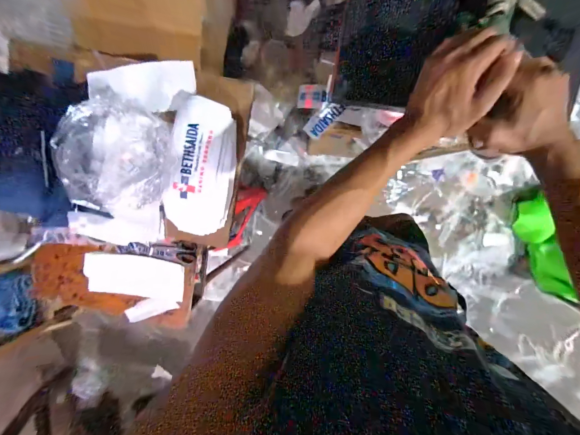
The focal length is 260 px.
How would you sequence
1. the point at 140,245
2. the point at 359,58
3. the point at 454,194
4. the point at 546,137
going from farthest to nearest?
the point at 454,194
the point at 140,245
the point at 359,58
the point at 546,137

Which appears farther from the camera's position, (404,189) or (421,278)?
(404,189)

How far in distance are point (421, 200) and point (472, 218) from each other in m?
0.265

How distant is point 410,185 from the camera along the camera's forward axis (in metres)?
1.281

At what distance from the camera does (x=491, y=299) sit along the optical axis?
129.3 centimetres

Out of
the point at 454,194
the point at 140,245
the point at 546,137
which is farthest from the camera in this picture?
the point at 454,194

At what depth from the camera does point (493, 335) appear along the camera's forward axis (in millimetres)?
1286

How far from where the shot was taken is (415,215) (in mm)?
1308

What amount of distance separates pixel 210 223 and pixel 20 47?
0.650 metres

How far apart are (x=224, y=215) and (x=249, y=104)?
26.4 centimetres

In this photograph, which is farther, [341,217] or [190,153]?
[190,153]

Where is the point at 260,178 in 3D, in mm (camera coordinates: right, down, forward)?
(-157, -210, 1361)

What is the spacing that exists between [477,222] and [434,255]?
27.1 centimetres

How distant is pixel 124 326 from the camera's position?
72.1 centimetres

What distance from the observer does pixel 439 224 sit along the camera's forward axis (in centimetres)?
128.2

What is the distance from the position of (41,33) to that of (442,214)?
2.122 meters

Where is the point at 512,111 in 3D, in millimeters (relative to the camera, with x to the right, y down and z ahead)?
(274, -131, 314)

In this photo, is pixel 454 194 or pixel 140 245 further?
pixel 454 194

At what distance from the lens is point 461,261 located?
130.3 centimetres

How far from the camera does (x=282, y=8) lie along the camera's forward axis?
3.513ft

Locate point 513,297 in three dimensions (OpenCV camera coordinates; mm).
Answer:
(1241, 446, 1415)

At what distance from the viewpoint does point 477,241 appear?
1.299m

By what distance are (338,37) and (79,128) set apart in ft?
1.697
